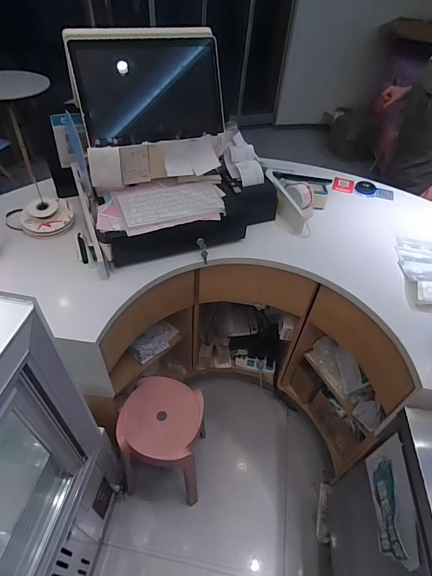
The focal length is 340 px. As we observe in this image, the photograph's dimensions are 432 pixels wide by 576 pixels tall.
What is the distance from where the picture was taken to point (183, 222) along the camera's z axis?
0.96m

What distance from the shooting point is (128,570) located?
3.668 ft

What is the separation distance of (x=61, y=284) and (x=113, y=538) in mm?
895

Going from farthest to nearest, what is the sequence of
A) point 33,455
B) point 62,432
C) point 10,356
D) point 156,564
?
point 33,455 → point 156,564 → point 62,432 → point 10,356

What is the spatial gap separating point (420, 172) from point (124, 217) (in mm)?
1245

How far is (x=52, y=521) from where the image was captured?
744 mm

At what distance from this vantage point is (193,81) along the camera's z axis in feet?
2.93

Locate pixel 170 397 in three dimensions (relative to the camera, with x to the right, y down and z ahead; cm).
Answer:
(-15.6, 37.1, 114.0)

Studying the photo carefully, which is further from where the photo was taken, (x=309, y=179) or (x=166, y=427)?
(x=309, y=179)

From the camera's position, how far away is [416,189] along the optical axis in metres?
1.46

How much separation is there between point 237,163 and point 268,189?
13.4 centimetres

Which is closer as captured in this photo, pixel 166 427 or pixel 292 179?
pixel 166 427

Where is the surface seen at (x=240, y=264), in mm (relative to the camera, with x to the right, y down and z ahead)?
(79, -76, 1083)

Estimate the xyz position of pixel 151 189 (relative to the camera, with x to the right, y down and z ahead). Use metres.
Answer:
(-0.195, -0.298, 1.016)

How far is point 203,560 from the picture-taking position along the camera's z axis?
1.17 meters

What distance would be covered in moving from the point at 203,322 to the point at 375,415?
742 millimetres

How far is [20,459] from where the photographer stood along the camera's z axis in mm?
1227

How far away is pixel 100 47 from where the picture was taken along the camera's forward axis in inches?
31.76

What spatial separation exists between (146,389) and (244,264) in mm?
551

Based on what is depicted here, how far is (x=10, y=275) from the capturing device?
101.6 centimetres

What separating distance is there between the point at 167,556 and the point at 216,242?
43.34 inches

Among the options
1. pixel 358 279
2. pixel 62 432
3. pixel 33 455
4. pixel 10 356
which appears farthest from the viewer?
pixel 33 455
